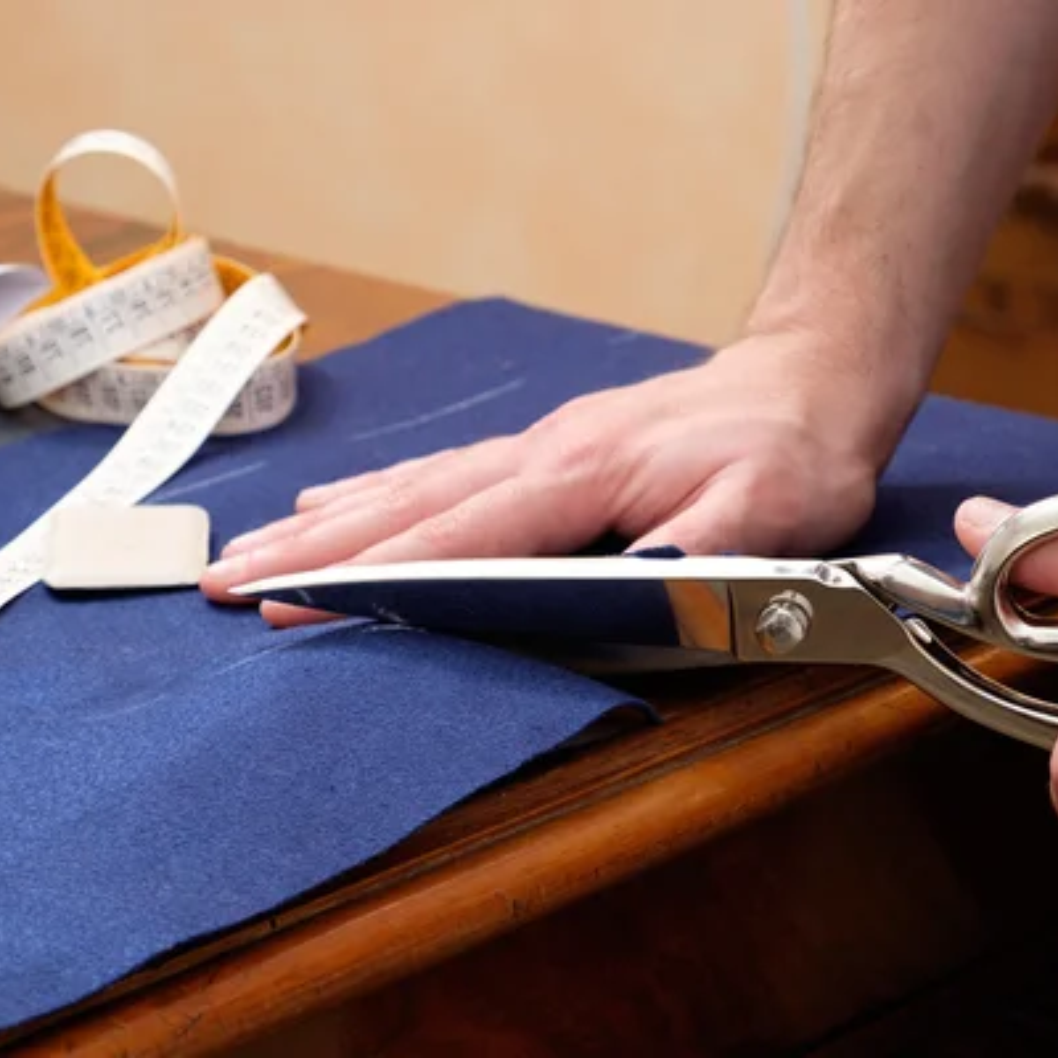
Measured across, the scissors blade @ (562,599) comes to 2.0 centimeters.
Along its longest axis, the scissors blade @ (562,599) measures 15.9 centimeters.
